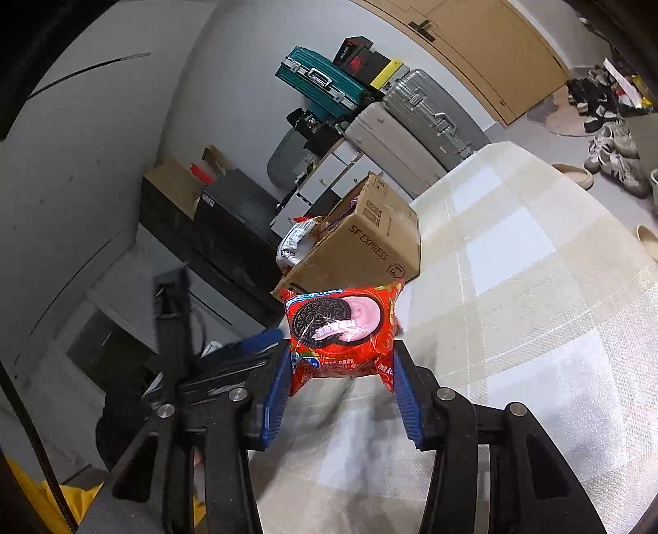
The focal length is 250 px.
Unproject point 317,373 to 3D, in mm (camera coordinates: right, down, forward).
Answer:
(-11, 43, 119)

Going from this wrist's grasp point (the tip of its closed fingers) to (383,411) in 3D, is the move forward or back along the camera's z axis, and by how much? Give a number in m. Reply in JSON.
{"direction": "forward", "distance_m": 0.068}

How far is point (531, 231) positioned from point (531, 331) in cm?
10.6

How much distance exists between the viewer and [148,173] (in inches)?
87.31

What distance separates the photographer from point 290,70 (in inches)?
49.44

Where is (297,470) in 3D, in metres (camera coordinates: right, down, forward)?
(-0.046, 0.200, 0.216)

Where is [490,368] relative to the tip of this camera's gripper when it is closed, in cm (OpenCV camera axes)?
(10.3, 2.2, 1.8)

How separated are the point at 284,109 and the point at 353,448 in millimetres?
2463

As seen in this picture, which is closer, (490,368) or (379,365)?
(379,365)

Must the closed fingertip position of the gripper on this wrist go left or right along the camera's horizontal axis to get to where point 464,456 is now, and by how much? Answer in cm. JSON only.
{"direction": "right", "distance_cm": 3.1}

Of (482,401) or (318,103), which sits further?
(318,103)

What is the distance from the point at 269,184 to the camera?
242.1cm

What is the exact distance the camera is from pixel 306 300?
0.441 feet

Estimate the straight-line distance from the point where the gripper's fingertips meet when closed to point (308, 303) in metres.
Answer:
0.032

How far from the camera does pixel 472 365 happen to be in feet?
0.530

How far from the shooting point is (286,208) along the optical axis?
1.985 m

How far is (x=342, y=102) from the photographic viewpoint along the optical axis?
1.368m

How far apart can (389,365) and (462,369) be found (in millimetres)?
92

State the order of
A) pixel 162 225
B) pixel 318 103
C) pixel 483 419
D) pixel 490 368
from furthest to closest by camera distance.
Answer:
pixel 162 225 → pixel 318 103 → pixel 490 368 → pixel 483 419

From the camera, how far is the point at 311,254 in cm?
31.9

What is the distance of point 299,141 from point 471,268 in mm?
2139

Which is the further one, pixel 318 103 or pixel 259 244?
pixel 259 244

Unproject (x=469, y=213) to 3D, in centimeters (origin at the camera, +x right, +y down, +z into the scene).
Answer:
(16.7, -9.2, 28.9)

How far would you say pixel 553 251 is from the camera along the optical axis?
0.498 ft

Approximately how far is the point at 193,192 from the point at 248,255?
1.130 meters

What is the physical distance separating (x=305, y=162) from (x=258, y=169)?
0.633 meters

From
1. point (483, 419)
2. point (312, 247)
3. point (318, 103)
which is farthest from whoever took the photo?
point (318, 103)
